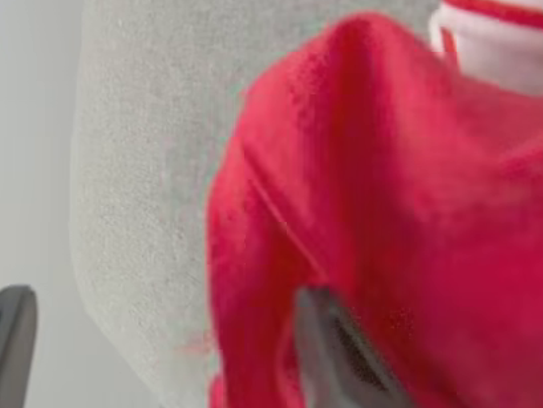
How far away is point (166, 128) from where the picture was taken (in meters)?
0.32

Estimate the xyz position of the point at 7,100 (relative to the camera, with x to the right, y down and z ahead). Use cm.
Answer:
(-27.5, -11.1, 65.2)

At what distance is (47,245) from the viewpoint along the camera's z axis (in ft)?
2.32

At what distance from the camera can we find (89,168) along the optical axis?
426mm

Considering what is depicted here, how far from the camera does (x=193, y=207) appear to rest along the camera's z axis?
0.29 m

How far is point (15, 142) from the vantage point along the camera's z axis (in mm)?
669

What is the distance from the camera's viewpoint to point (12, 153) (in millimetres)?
671

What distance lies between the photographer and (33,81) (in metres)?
0.66

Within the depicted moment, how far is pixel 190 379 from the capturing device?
29.5cm

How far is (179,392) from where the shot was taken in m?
0.30
